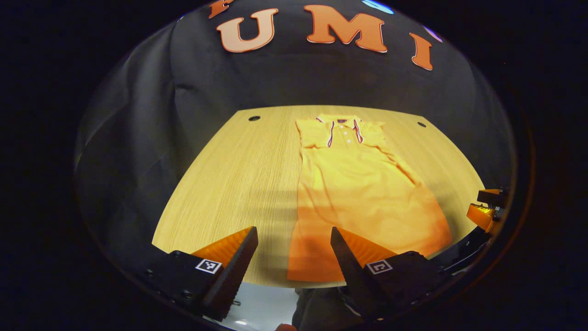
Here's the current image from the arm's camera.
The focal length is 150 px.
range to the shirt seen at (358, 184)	31.1 cm
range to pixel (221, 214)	27.5 cm
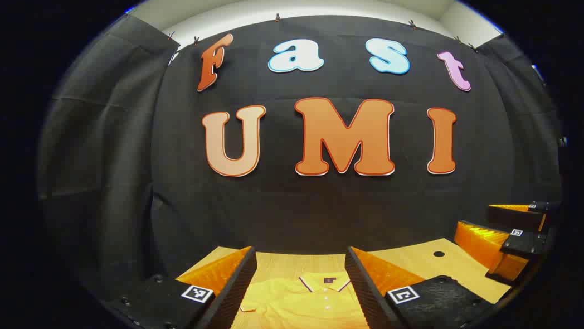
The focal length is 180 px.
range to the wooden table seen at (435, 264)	40.4 cm
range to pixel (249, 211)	74.4 cm
